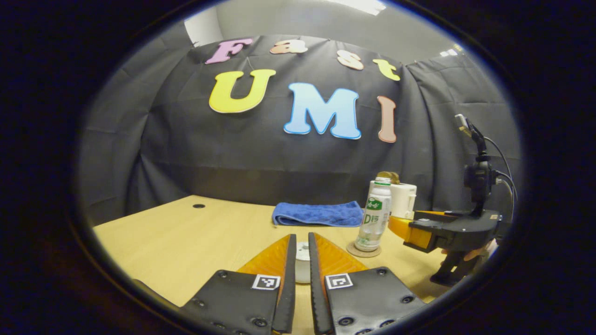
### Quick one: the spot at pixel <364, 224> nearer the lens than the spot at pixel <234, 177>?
Yes.

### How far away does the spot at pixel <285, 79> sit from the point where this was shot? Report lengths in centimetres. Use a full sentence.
Measured from the camera, the spot at pixel <285, 79> is 68.1 centimetres away.

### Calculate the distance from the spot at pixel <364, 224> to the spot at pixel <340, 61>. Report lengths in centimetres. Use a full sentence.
The estimated distance from the spot at pixel <340, 61> to the spot at pixel <364, 224> is 103.5 centimetres.

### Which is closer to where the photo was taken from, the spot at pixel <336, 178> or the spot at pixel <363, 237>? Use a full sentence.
The nearer to the camera, of the spot at pixel <336, 178> and the spot at pixel <363, 237>, is the spot at pixel <363, 237>.

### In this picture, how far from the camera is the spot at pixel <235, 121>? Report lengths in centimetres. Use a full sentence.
The spot at pixel <235, 121> has a depth from the camera of 65.1 centimetres.

